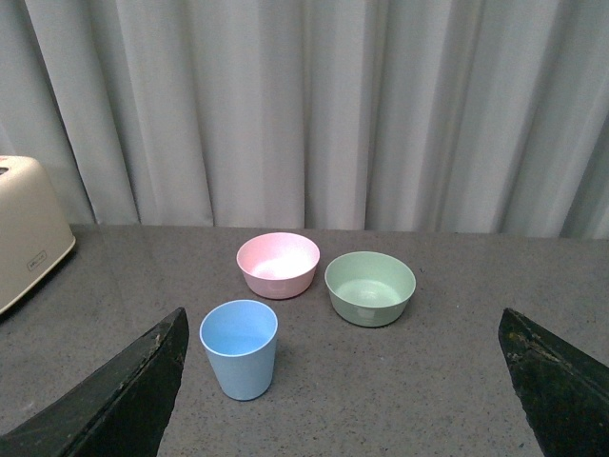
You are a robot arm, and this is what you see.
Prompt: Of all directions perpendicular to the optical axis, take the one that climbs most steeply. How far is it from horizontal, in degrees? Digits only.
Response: 60

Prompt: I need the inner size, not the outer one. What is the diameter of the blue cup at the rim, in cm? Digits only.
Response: 7.0

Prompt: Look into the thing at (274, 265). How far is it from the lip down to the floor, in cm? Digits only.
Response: 4.3

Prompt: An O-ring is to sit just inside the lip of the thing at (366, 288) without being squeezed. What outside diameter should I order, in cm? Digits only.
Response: 11.0

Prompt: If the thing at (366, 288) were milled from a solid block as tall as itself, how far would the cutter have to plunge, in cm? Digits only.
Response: 4.4

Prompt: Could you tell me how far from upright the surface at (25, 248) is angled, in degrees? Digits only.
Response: 2

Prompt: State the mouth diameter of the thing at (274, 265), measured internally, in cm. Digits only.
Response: 11.3

